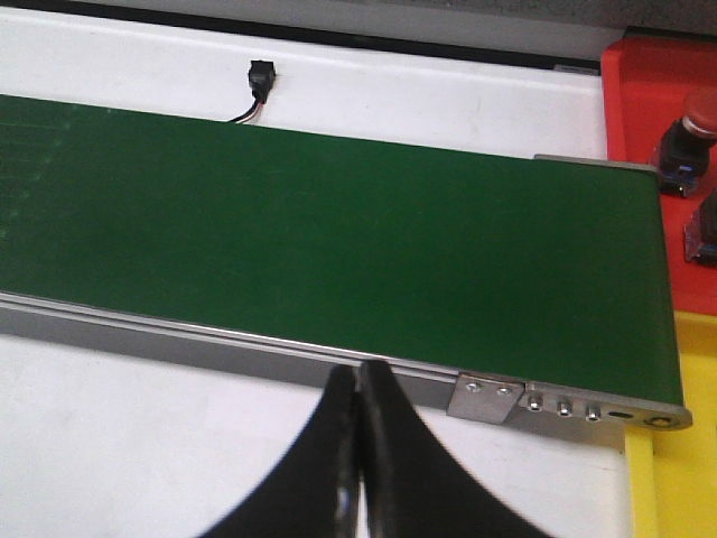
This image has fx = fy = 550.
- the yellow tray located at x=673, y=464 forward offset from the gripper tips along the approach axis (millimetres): 155
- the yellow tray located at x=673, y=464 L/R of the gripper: right
